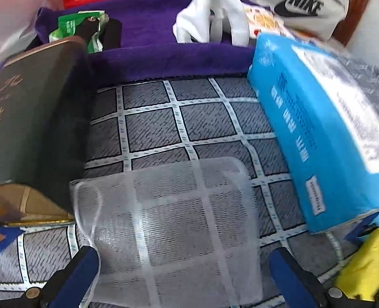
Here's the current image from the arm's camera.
the purple towel at [154, 53] depth: 15.4 cm
shallower of the checked cloth at [188, 124] and the blue tissue pack at [327, 137]: the blue tissue pack
larger camera distance point [211, 113] or point [155, 252]: point [211, 113]
extra camera distance the white cloth at [212, 12] compared to point [202, 306]: 8.5 cm
the dark green tin at [22, 134] compared to point [226, 98], nearer: the dark green tin at [22, 134]
the dark green tin at [22, 134] ↔ point [211, 113] distance: 13.2 cm
farther one between point [231, 28] and point [359, 186]: point [231, 28]
real distance the white cloth at [212, 12] to point [359, 186]: 19.5 cm
